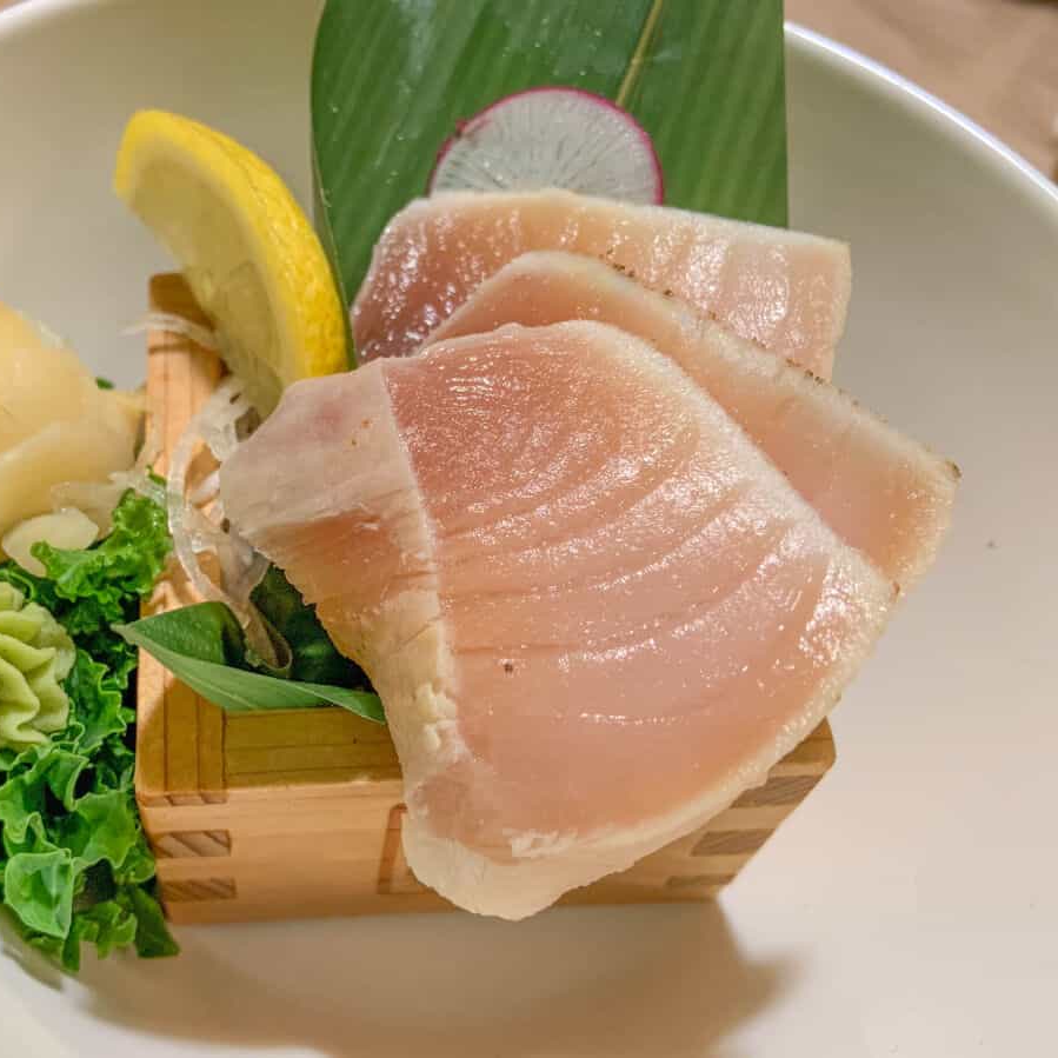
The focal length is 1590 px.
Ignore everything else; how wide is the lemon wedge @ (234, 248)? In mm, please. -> about 19 mm
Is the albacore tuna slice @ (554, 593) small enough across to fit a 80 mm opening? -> yes
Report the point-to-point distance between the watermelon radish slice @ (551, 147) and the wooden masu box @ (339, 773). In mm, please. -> about 105 mm
